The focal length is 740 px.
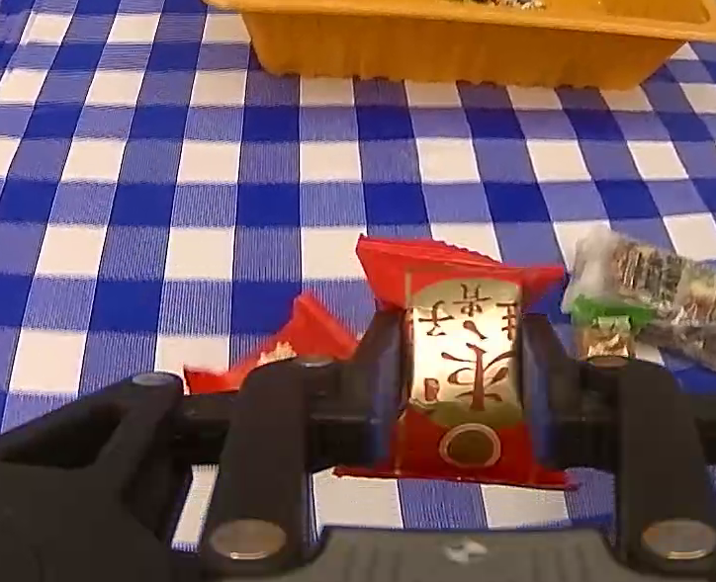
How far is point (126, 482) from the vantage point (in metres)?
0.075

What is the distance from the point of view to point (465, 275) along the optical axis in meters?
0.158

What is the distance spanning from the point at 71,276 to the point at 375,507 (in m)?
0.150

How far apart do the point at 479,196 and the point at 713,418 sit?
0.248m

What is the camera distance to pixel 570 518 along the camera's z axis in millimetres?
238

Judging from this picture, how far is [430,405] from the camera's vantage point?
5.57 inches

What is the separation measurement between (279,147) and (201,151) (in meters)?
0.037

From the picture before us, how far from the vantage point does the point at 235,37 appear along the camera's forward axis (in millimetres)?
394

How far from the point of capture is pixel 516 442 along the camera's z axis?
5.51 inches

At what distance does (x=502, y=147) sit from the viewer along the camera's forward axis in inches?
13.82

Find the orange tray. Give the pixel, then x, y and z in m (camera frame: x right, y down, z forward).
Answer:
(476,53), at (0.059, -0.119, 0.356)

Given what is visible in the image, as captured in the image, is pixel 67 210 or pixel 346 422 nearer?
pixel 346 422

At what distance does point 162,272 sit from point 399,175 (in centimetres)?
11.6

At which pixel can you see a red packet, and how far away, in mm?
[461, 365], 144 mm

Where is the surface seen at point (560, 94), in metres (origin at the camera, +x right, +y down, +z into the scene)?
(0.109, -0.106, 0.381)

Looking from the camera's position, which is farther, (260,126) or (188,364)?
(260,126)

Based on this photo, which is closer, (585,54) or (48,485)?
(48,485)

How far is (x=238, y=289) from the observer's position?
292 millimetres

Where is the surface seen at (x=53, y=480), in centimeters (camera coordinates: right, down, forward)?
(-3.2, 2.1, 7.3)
